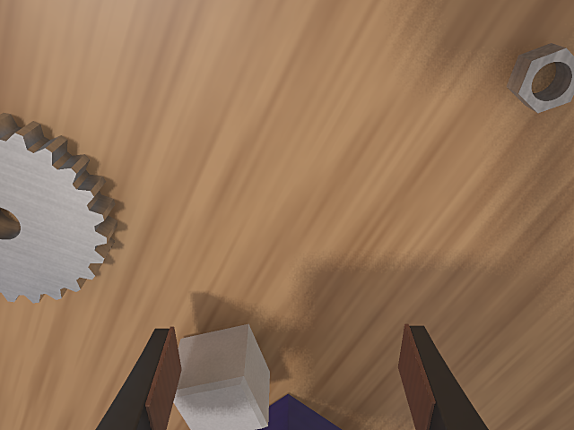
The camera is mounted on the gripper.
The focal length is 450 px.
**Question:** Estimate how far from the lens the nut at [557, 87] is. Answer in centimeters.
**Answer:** It's roughly 10.6cm from the lens.

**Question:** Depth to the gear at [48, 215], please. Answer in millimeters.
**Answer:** 116mm, roughly.

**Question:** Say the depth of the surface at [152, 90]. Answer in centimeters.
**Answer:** Maybe 10.9cm.

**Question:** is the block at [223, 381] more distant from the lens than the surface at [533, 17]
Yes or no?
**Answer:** Yes.

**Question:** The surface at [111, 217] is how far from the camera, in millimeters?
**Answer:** The surface at [111, 217] sits about 127mm away.

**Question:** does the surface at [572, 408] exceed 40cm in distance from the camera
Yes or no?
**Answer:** No.

